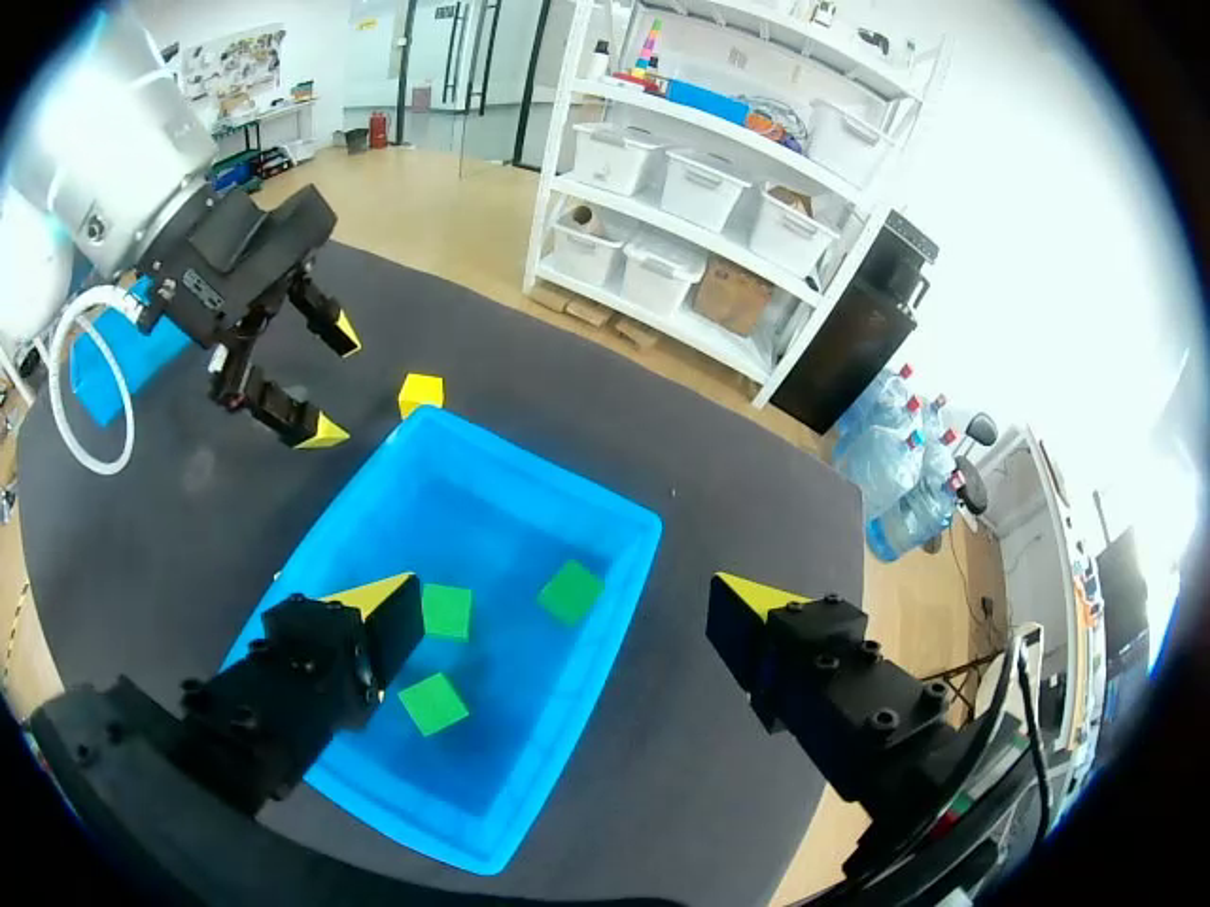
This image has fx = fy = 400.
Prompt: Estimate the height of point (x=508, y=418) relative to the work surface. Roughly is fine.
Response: Approximately 0 cm.

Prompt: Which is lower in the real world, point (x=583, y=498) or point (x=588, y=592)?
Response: Point (x=588, y=592).

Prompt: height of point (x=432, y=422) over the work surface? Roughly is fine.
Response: Approximately 7 cm.

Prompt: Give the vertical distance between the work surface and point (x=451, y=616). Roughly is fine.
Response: Approximately 4 cm.

